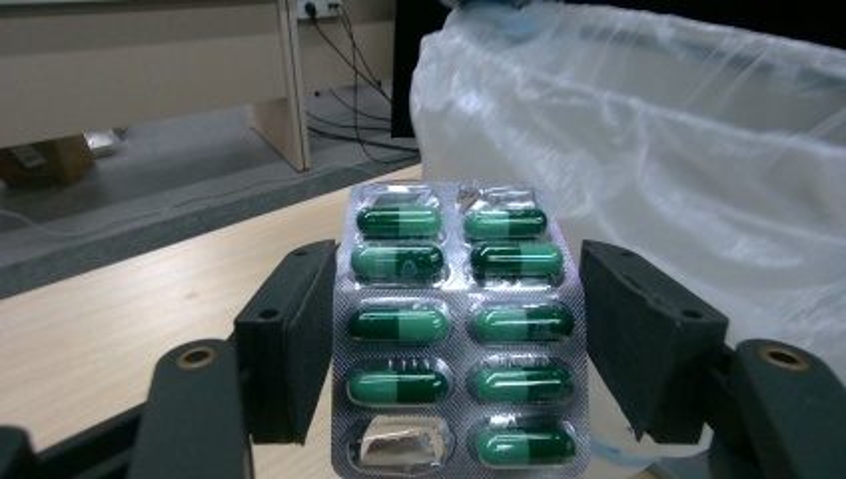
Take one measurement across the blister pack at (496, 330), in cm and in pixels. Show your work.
Actual size ≈ 5.2 cm
Opposite edges: (334, 330), (585, 330)
Apparent size = 585 − 334 = 251 px
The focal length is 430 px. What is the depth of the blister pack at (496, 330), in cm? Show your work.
Distance from the camera = focal length × actual size / apparent size = 430 × 5.2 / 251 = 8.9 cm
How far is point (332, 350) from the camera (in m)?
0.088
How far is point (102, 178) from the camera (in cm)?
163.9
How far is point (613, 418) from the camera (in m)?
0.219
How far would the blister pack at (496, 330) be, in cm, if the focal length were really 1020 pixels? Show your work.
Distance from the camera = focal length × actual size / apparent size = 1020 × 5.2 / 251 = 21.1 cm
